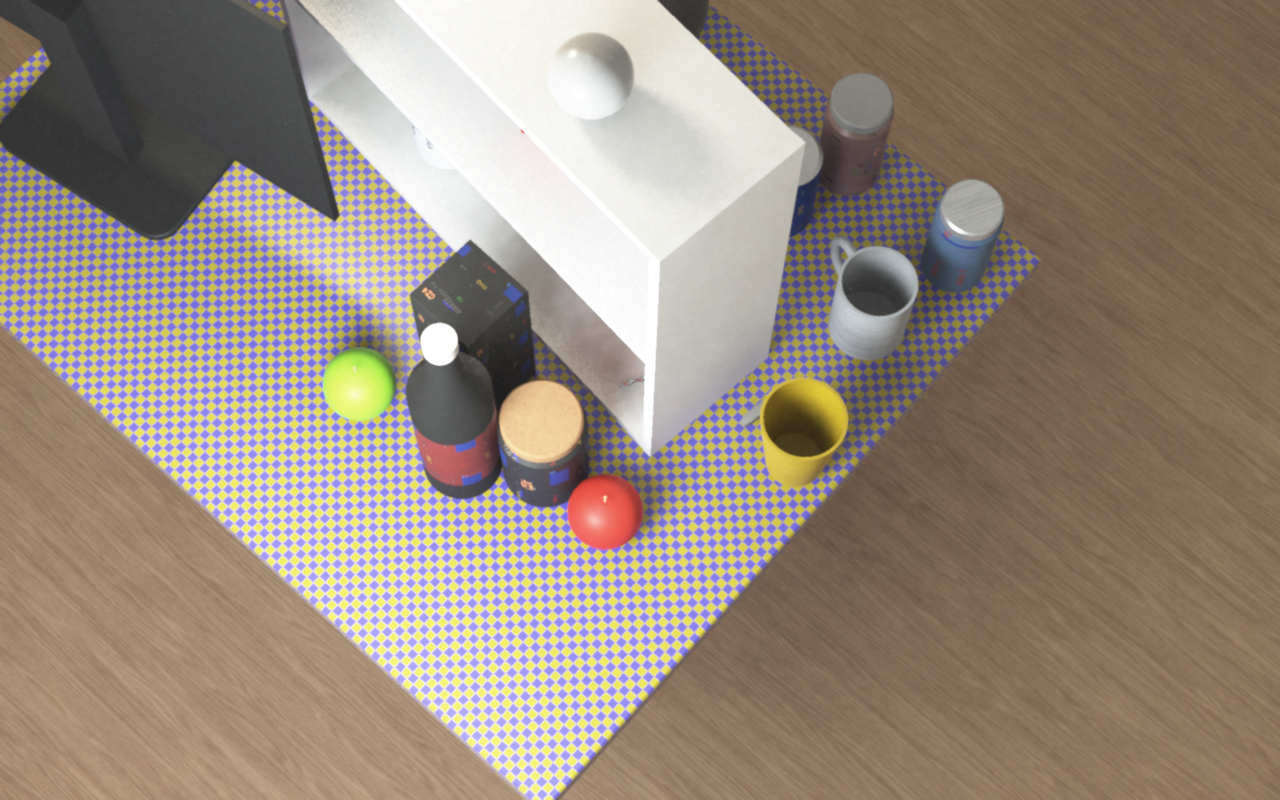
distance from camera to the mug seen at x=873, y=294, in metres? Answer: 2.12m
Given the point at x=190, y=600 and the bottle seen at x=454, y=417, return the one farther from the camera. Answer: The point at x=190, y=600
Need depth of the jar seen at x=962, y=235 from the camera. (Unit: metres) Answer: 2.01m
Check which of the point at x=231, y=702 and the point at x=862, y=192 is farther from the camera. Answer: The point at x=231, y=702
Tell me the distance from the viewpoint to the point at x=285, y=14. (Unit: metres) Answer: 2.05m
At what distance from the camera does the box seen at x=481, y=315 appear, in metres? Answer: 1.90m
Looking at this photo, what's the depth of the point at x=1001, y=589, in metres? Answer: 2.80m
